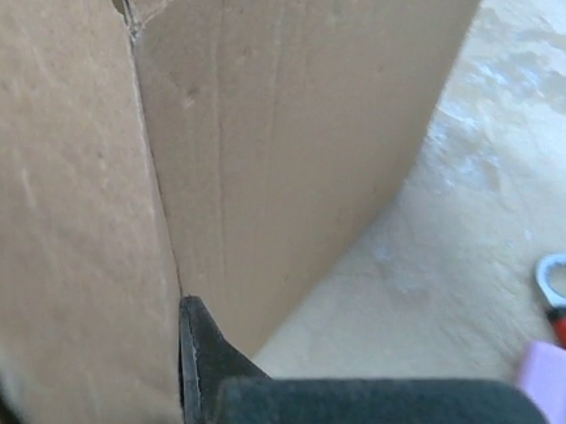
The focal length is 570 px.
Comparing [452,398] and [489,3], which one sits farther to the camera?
[489,3]

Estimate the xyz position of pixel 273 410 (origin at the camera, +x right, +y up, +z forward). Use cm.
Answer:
(-0.1, -1.2, 3.4)

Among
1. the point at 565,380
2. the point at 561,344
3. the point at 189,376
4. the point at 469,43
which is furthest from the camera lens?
the point at 469,43

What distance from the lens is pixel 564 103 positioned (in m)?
0.397

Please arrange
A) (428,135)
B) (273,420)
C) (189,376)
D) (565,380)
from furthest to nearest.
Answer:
(428,135) → (565,380) → (189,376) → (273,420)

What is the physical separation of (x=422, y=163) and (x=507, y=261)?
0.250ft

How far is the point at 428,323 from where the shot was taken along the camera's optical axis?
33.0cm

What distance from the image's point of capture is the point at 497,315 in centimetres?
33.3

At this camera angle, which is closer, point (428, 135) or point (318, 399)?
point (318, 399)

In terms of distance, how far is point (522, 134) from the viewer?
15.20 inches

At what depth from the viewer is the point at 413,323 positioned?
0.330 meters

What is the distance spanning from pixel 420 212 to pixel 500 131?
0.079 m

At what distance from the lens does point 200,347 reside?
101mm

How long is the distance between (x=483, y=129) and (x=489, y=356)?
14.5cm

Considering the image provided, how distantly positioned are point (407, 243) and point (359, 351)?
7.1 cm

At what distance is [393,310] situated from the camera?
13.13 inches

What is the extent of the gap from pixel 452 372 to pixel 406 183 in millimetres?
114

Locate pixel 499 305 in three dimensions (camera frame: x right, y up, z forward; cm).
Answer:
(11.5, -5.0, 33.5)

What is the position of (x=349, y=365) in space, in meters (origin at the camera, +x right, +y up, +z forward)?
(0.034, -0.082, 0.319)

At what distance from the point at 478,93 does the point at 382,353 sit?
189 millimetres

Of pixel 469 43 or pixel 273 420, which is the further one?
pixel 469 43

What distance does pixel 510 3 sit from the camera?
438mm

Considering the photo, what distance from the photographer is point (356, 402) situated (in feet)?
0.116
